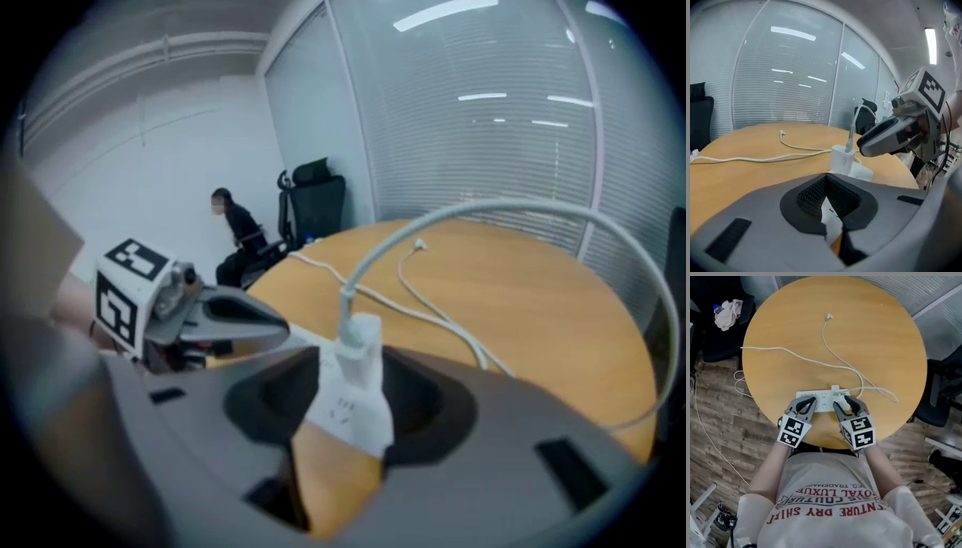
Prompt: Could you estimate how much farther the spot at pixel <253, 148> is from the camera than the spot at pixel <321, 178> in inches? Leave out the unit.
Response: 10.5

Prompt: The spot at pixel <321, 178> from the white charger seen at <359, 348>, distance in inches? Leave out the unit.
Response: 45.8

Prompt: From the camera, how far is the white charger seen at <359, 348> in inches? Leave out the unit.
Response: 4.8

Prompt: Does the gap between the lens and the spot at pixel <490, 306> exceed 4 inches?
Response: yes

